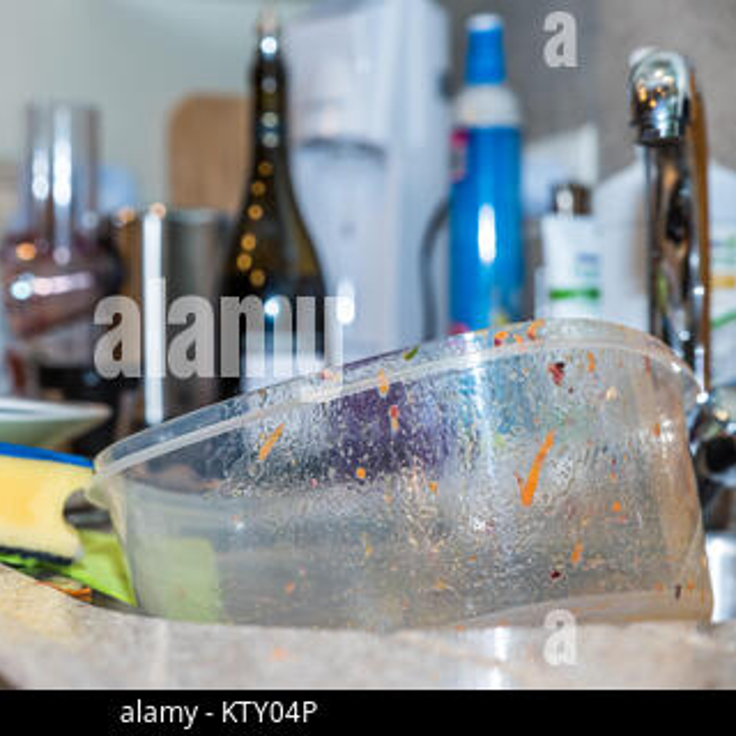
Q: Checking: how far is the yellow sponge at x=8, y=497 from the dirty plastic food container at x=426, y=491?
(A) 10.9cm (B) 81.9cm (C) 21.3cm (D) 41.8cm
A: C
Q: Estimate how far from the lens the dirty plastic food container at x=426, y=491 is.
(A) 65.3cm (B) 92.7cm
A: A
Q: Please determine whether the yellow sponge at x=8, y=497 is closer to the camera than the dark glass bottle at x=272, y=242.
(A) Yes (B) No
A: A
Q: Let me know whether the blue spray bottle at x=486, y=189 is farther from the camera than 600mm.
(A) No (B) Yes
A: B
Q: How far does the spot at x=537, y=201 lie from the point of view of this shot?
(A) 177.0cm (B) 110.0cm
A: B
